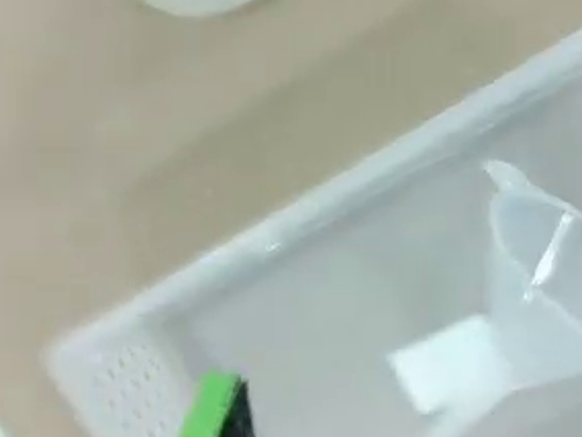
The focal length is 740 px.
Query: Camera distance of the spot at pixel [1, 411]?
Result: Maybe 16.7 in.
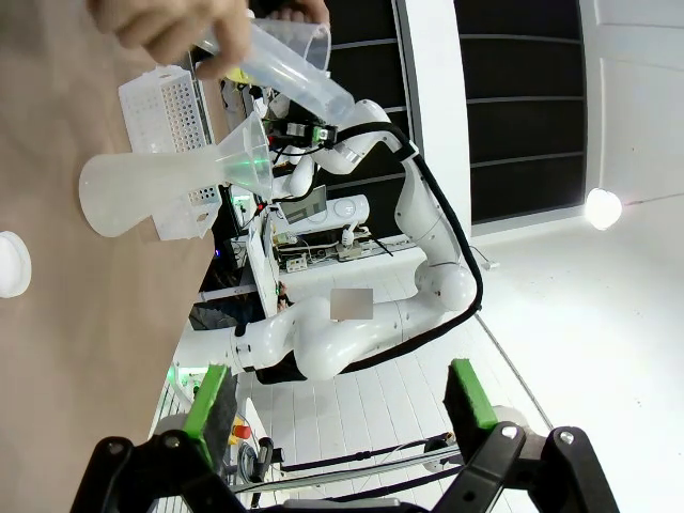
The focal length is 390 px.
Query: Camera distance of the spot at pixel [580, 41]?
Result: Maybe 156.5 in.
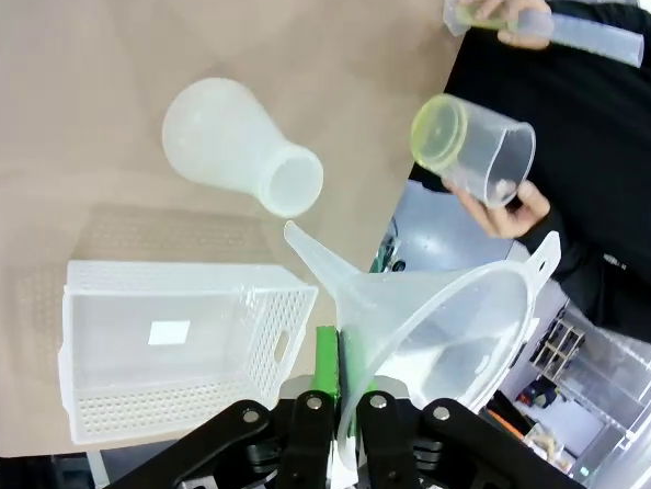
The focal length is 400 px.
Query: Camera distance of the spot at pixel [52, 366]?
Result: Maybe 14.6 in.
